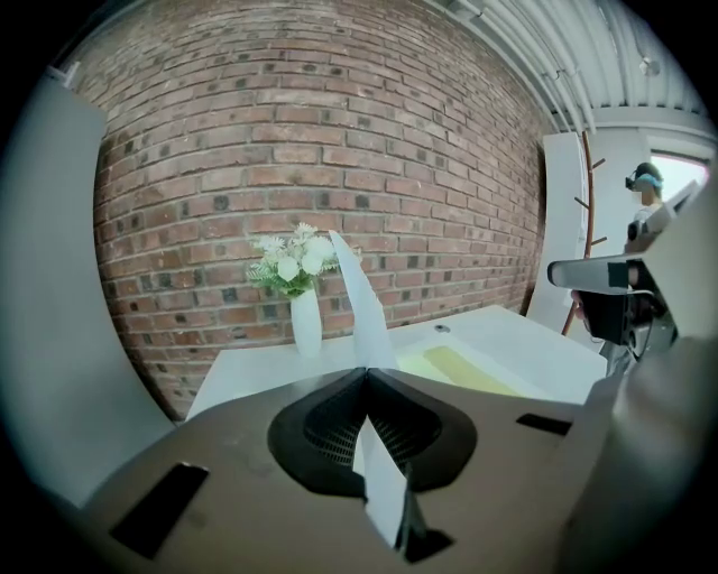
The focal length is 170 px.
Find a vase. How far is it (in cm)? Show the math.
Position in the image: (305, 305)
Edge pixels: (293, 326), (320, 321)
Apparent span = √((320 − 293)² + (326 − 321)²) = 27 px
Actual span ≈ 6.6 cm
Depth = focal length × actual span ÷ apparent span = 170 × 6.6 ÷ 27 = 41.6 cm
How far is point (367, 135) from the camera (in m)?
0.374
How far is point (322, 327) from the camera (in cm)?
49.8
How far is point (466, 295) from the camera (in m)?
0.692
